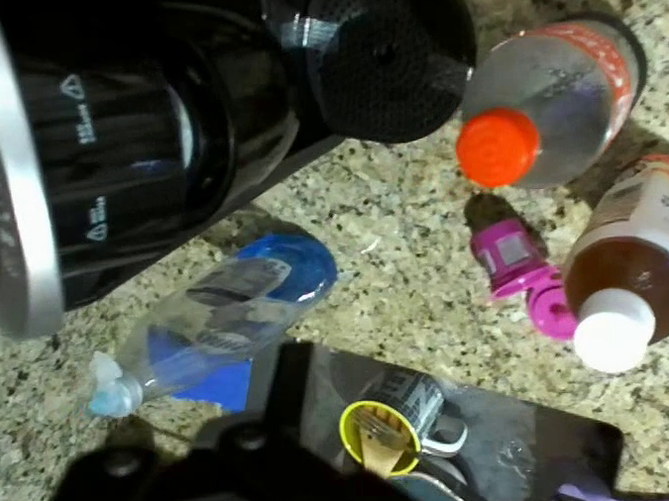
Query: Does the lid near (498, 143) stretch wider than 5cm?
Result: no
Query: Can you tell how far the lid near (498, 143) is from the camera? I need it in centimetres. A rough figure will do.
Result: about 28cm
